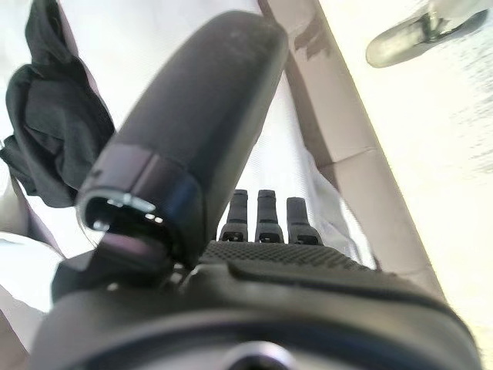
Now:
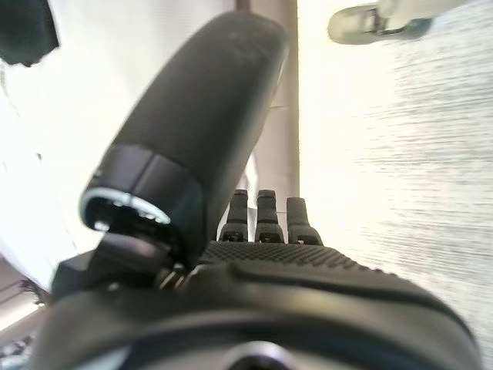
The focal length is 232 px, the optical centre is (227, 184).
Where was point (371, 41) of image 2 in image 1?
[425, 50]
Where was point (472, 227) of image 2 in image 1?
out of view
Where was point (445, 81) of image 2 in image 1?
out of view
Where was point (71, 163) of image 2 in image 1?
hidden
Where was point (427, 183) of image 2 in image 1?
out of view
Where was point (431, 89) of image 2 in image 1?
out of view
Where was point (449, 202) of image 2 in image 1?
out of view
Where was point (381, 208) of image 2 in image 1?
out of view
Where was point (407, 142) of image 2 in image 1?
out of view
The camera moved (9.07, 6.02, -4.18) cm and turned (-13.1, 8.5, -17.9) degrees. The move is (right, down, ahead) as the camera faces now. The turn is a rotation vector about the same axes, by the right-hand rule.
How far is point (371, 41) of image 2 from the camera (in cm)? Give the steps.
In image 1: (425, 50)
Lens distortion: small
Without the rotation = (425, 50) rotated by (13.1, -8.5, 17.9) degrees = (431, 60)
Disparity in x = 431 − 371 = 60 px
Pixels from centre = 431 − 227 = 204 px
Depth = (focal length × move right − pixels from centre × move ahead) / disparity = (232 × 9.07 − 204 × (-4.18)) / 60 = (2104.24 − (-852.72)) / 60 = 2956.96 / 60 = 49.3 cm
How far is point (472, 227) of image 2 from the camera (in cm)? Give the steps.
In image 1: out of view, so can't triangulate
Depth by eye ≈ 46.8 cm
